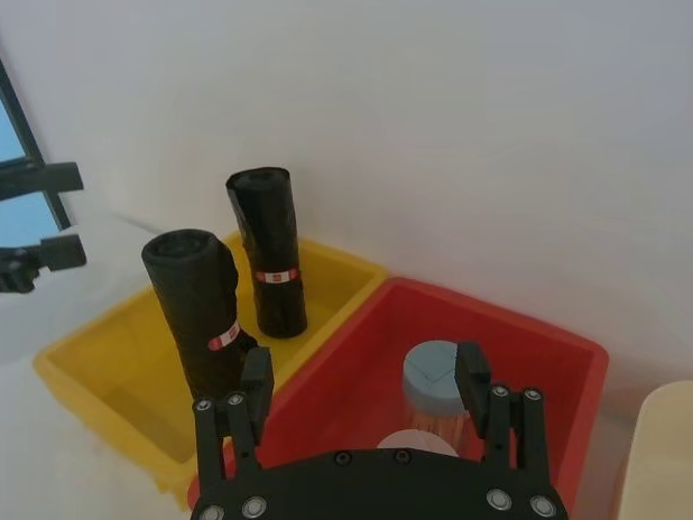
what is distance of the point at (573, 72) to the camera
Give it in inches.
9.4
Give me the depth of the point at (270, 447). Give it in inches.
10.9
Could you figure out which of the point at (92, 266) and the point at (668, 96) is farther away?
point at (92, 266)
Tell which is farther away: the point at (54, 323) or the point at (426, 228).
point at (54, 323)
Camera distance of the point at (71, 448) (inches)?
13.1
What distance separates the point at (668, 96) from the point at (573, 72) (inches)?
1.9
